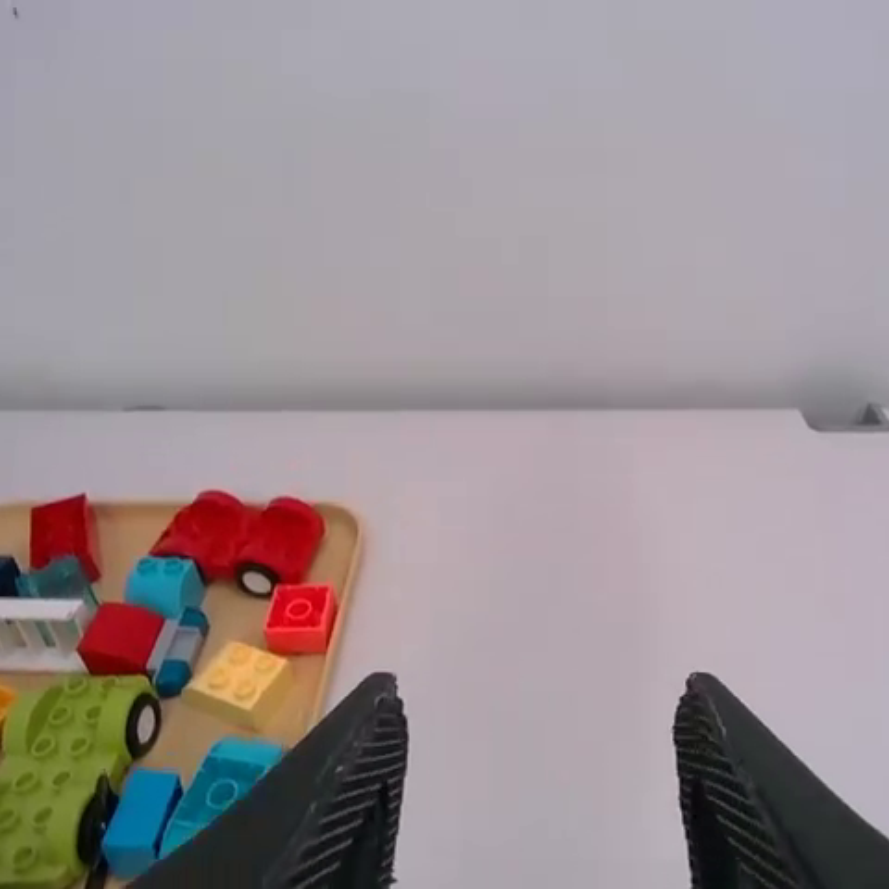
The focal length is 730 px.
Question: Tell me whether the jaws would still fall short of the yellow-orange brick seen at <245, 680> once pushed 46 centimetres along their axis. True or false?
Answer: False.

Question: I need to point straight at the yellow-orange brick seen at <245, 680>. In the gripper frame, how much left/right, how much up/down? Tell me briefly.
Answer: Go 14.4 centimetres left and 18.7 centimetres down.

